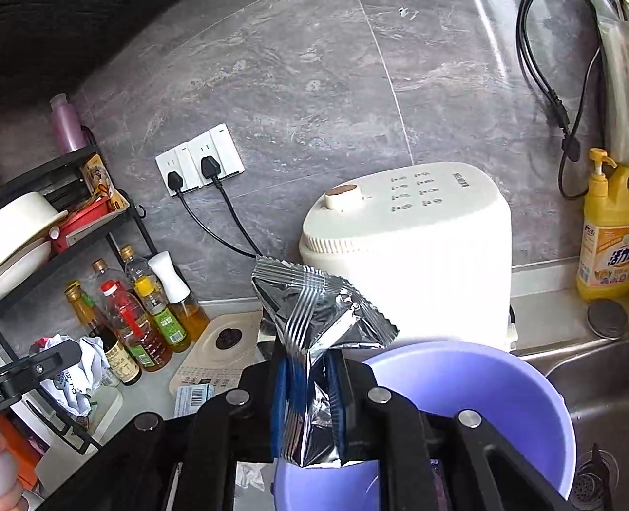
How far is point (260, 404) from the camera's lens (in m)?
0.075

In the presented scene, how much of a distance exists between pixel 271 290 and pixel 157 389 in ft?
1.822

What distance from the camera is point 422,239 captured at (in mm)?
203

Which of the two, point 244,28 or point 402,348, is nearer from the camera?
point 402,348

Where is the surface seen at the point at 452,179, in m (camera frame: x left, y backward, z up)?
(-0.139, -0.272, 0.076)

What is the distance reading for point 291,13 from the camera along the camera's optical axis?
12.77 inches

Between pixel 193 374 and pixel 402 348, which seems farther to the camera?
pixel 193 374

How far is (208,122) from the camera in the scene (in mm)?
442

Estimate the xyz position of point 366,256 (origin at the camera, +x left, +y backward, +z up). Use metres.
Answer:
(-0.038, -0.219, -0.001)

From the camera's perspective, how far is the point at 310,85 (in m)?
0.378

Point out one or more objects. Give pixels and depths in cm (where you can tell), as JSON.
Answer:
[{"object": "steel sink", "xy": [619, 396]}, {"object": "silver foil wrapper", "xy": [316, 318], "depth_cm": 9.5}, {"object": "purple bin", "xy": [521, 396], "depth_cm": 16.1}, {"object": "black shelf rack", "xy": [34, 283]}, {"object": "yellow detergent bottle", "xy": [614, 230]}]

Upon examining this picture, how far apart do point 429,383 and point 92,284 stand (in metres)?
0.736

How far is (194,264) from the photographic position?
614 mm

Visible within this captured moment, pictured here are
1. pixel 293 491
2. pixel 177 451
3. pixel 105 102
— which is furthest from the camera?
pixel 105 102

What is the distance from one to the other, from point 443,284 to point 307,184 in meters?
0.299

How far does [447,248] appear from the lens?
0.201m

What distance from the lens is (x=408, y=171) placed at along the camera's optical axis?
33.8 centimetres

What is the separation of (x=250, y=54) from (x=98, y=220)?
15.87 inches
